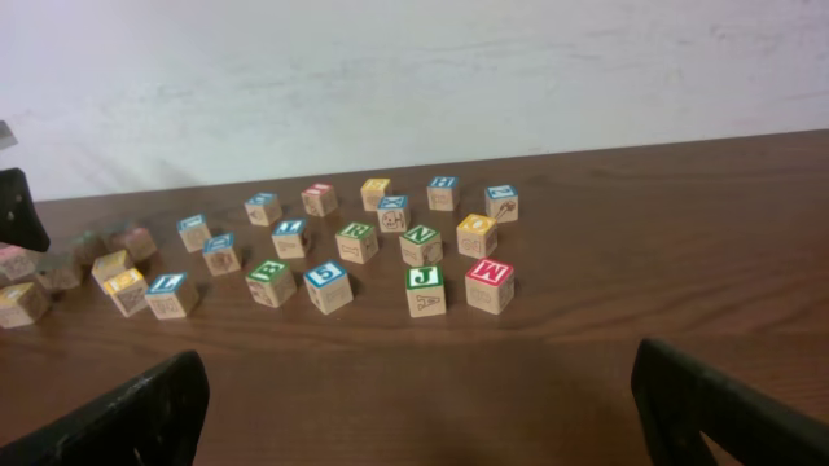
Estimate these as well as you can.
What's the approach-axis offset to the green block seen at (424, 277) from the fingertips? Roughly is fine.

About 22 centimeters.

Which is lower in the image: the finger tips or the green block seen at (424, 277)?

The finger tips.

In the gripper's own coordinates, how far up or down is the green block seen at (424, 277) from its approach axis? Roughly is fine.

Down by 10 centimeters.

